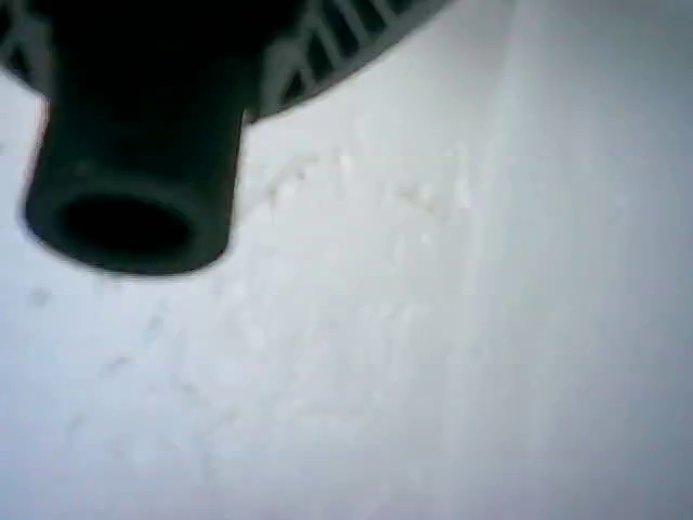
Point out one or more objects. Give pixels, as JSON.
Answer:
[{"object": "black sleeve", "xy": [130, 184]}]

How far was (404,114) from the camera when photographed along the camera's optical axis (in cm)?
21.4

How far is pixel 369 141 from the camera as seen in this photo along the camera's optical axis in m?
0.216

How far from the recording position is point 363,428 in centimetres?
25.9

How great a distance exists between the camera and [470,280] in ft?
0.778

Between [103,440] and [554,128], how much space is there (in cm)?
26.8

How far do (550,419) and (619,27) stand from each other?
0.625ft

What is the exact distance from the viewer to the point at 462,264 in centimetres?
23.5

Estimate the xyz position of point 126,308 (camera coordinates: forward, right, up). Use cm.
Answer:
(23.5, -10.2, -2.7)

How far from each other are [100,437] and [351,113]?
0.206 metres

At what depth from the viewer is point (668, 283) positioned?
24.1cm

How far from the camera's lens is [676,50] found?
0.688 ft

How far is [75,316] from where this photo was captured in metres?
0.236

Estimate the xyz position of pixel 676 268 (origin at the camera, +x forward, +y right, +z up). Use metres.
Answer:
(0.238, 0.162, -0.008)

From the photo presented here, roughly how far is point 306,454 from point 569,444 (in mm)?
141
